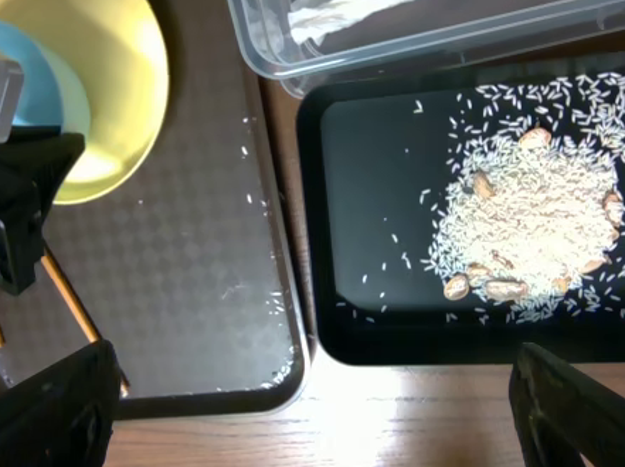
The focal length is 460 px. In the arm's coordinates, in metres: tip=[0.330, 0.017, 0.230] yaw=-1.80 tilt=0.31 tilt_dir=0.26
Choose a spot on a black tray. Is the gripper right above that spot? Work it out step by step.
Black tray: at (367, 176)
Spot straight below the gripper: (361, 213)
Error right in the picture ≈ 0.004 m
Error up in the picture ≈ 0.027 m
Picture right, in the arm's axes = (cos(yaw), sin(yaw)) = (cos(-1.80), sin(-1.80)) = (-0.227, -0.974)
Picture up, in the arm's axes = (-sin(yaw), cos(yaw)) = (0.974, -0.227)
Move = error right * picture right + error up * picture up = 0.004 * (-0.227, -0.974) + 0.027 * (0.974, -0.227) = (0.025, -0.010) m
Target = tip + move = (0.330, 0.017) + (0.025, -0.010) = (0.355, 0.007) m
Distance to move = sqrt(0.025^2 + (-0.010)^2) = 0.027 m
Lined up (within 0.02 m)? 0.027 >= 0.02, so no
